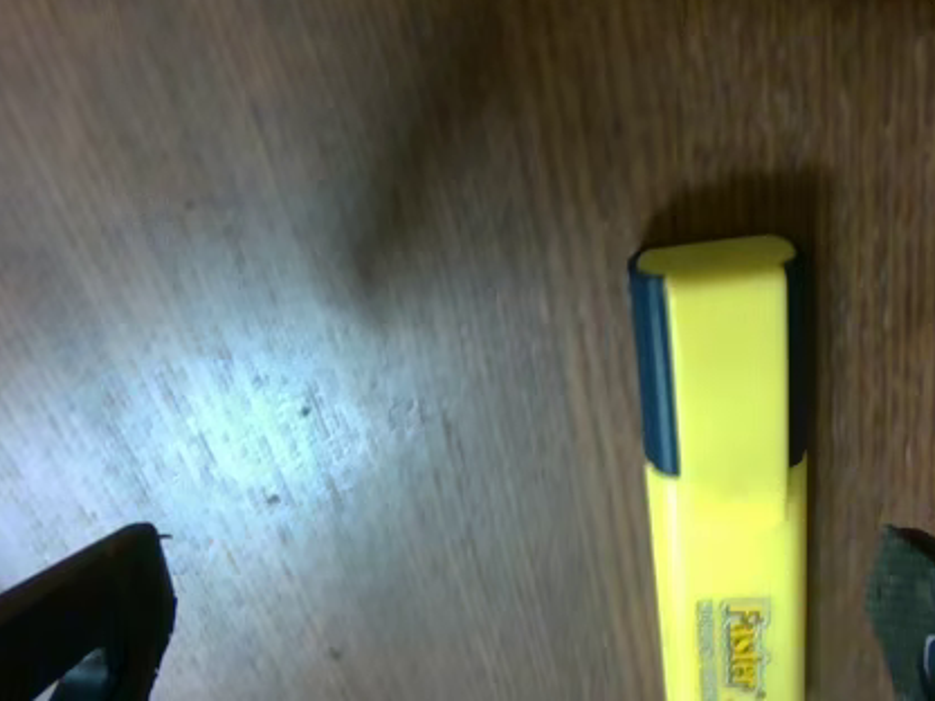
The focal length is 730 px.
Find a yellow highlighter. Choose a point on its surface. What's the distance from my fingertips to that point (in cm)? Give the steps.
Where the fingertips would meet: at (524, 561), depth: about 9.5 cm
Yellow highlighter: at (720, 304), depth: about 9.6 cm
Forward = object depth - fingertip depth = 9.6 - 9.5 = 0.1 cm
Right of the fingertips: about 2.6 cm
Down from the fingertips: about -3.3 cm
Distance = sqrt(forward^2 + right^2 + down^2) = sqrt(0.1^2 + 2.6^2 + (-3.3)^2) = 4.2 cm
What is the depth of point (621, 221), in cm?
10.8
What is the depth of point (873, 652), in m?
0.14
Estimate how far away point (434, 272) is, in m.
0.11
